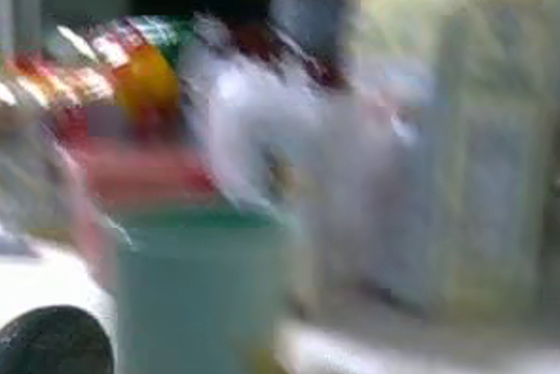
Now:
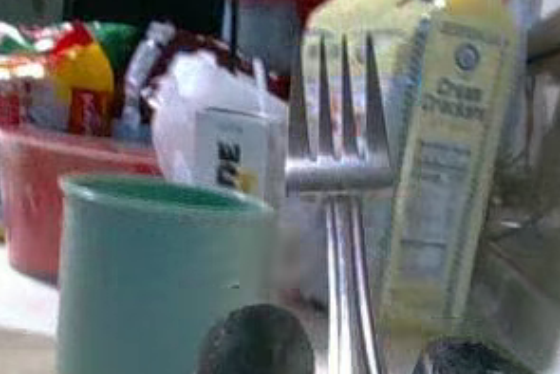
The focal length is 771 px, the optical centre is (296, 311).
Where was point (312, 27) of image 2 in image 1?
[355, 8]
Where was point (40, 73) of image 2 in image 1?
[103, 85]
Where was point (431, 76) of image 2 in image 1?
[477, 57]
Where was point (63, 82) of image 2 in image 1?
[123, 93]
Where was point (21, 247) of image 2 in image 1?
[94, 261]
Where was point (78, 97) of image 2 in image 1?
[138, 106]
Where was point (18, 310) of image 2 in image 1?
hidden
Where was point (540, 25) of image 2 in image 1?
out of view
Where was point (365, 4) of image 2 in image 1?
out of view
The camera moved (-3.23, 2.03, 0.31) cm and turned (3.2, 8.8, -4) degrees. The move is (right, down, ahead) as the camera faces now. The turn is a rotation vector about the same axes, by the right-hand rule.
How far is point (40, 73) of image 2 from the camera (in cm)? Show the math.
In image 1: (103, 85)
Lens distortion: small
With the camera's turn undone = (103, 85) rotated by (-3.2, -8.8, 4) degrees = (-9, 103)
Shift in x = -9 - 40 = -49 px
Pixels from centre = -9 - 296 = -305 px
Depth = (focal length * move right - pixels from centre * move ahead) / shift = (771 * (-3.23) - (-305) * 0.31) / (-49) = (-2490.33 - (-94.55)) / (-49) = -2395.78 / (-49) = 48.9 cm
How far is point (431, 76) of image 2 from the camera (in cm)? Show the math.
In image 1: (477, 57)
Lens distortion: small
With the camera's turn undone = (477, 57) rotated by (-3.2, -8.8, 4) degrees = (369, 118)
Shift in x = 369 - 431 = -62 px
Pixels from centre = 369 - 296 = 73 px
Depth = (focal length * move right - pixels from centre * move ahead) / shift = (771 * (-3.23) - 73 * 0.31) / (-62) = (-2490.33 - 22.63) / (-62) = -2512.96 / (-62) = 40.5 cm
